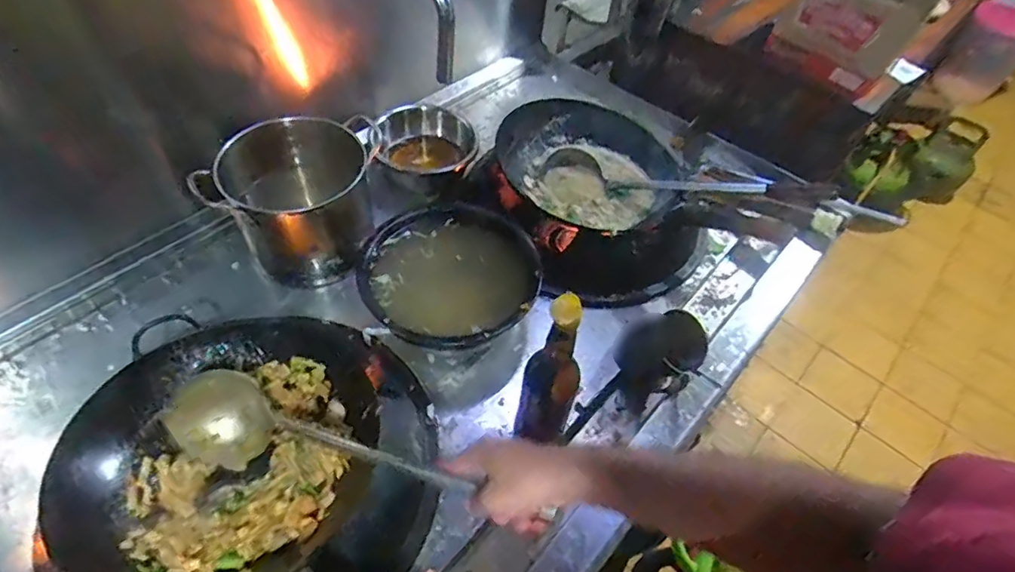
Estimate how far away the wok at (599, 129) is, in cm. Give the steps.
Edge pixels: (495, 138), (683, 168)
True size: about 36.9 cm
Size in pixels = sqrt((683 - 495)^2 + (168 - 138)^2) = 190 px
Focal length: about 560 px
Depth = focal length * true size / size in pixels = 560 * 36.9 / 190 = 108.8 cm
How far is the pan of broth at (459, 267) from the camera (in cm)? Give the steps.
Edge pixels: (354, 274), (542, 274)
True size: about 29.8 cm
Size in pixels = 542 - 354 = 188 px
Depth = focal length * true size / size in pixels = 560 * 29.8 / 188 = 88.8 cm
